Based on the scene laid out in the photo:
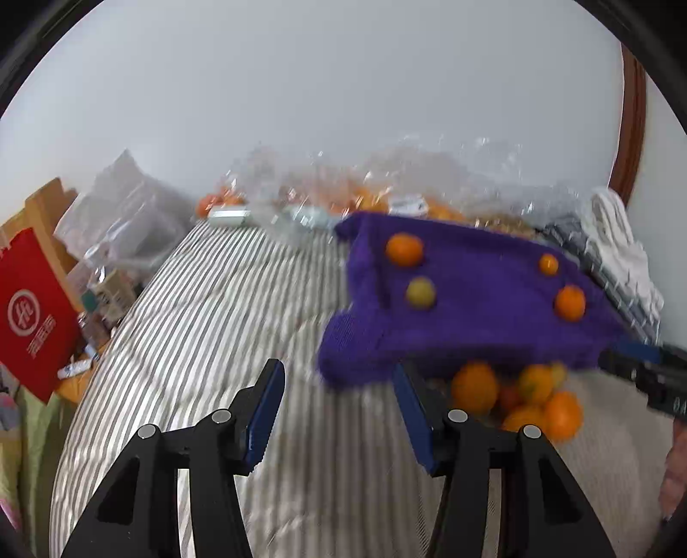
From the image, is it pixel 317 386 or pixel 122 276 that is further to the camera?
pixel 122 276

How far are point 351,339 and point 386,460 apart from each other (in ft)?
0.254

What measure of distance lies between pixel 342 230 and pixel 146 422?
0.271m

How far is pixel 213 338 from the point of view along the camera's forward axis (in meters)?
0.194

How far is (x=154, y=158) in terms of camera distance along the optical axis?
373 millimetres

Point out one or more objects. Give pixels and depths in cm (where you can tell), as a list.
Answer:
- red bag (30, 313)
- yellow-green fruit (421, 292): 21.5 cm
- towel (472, 300): 24.5 cm

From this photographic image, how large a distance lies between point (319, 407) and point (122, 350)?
0.588 ft

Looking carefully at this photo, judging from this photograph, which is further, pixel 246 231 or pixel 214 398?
pixel 246 231

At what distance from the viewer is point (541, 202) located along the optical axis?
1.096 feet

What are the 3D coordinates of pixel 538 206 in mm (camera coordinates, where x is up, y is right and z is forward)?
(154, 338, 336)

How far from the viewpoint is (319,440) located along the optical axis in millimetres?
141

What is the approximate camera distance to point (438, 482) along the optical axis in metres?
0.119

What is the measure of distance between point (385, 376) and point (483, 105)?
477mm

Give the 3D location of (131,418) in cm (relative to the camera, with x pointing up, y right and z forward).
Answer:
(-8.6, -14.7, 12.8)

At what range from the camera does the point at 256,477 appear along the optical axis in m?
0.118

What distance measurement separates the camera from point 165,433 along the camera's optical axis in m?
0.066

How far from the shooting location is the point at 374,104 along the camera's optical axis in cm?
34.3

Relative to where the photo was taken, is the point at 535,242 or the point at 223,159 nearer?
the point at 535,242
